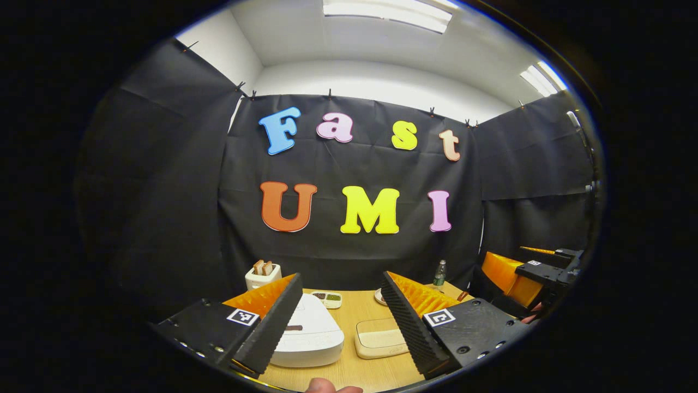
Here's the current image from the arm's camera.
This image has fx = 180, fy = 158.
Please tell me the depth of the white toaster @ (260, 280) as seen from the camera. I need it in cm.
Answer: 51.6 cm.
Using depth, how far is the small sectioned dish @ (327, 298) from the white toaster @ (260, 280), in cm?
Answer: 32.6 cm.
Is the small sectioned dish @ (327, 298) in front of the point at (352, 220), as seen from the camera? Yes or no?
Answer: Yes.
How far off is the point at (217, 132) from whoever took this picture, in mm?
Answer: 684 mm.
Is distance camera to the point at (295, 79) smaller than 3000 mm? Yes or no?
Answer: Yes.
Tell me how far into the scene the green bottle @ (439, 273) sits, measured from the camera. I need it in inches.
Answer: 27.4 in.
